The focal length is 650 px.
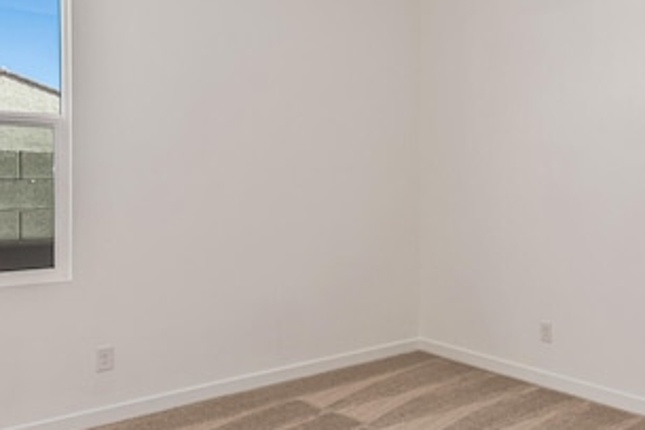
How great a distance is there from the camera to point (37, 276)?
3258 mm

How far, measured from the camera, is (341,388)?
3.86 meters

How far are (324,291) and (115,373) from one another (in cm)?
133

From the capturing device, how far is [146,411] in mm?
3552

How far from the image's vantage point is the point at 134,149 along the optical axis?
11.5 ft

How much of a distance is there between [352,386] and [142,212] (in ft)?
5.08

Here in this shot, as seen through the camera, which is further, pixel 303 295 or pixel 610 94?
pixel 303 295

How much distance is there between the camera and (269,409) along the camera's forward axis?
3.54m

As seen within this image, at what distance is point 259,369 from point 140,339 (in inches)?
29.2

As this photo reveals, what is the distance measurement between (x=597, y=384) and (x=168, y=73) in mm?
2885

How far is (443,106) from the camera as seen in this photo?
4446 millimetres

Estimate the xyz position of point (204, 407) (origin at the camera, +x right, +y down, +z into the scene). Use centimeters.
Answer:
(-61, 102, 362)

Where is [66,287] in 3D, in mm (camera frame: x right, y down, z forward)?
(-1213, 342, 3337)

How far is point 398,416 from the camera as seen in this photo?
3.38m

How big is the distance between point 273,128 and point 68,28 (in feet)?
3.96

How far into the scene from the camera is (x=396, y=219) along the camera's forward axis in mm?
4558

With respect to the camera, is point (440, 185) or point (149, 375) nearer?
point (149, 375)

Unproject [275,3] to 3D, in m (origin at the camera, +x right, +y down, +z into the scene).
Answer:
(-0.26, -1.27, 3.93)

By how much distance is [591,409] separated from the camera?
335cm

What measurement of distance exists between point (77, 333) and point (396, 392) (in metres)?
1.72

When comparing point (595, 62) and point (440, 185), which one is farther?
point (440, 185)
